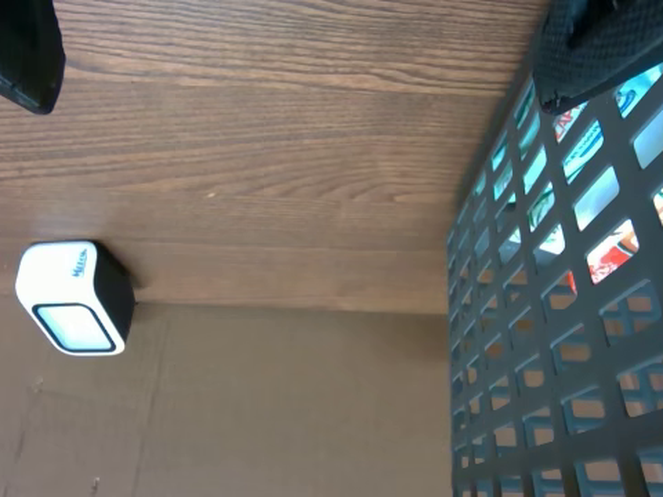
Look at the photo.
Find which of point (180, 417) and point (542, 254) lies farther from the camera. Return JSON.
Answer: {"estimate": "point (180, 417)"}
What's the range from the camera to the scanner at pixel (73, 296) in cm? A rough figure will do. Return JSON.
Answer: {"estimate_cm": 44}
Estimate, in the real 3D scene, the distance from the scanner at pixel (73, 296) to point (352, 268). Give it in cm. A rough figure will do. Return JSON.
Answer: {"estimate_cm": 30}
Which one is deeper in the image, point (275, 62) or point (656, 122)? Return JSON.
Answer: {"estimate": "point (275, 62)"}
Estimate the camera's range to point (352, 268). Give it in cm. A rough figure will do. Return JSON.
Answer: {"estimate_cm": 52}
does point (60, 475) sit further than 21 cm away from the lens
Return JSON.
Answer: {"estimate": true}
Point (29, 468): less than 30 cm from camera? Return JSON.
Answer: {"estimate": false}
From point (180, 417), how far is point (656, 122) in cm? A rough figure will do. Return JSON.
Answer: {"estimate_cm": 55}
